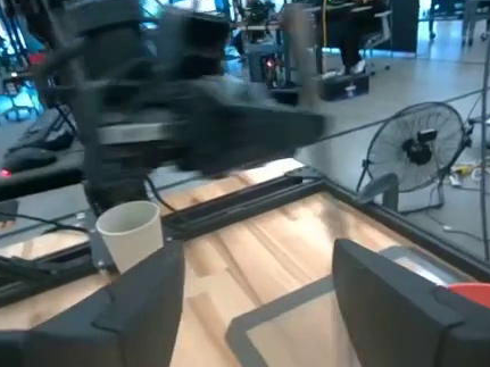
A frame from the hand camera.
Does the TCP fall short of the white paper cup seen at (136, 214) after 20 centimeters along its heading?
yes
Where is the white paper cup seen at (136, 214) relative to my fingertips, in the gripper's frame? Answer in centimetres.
13.8 to the left, then 15.7 down, then 38.1 forward
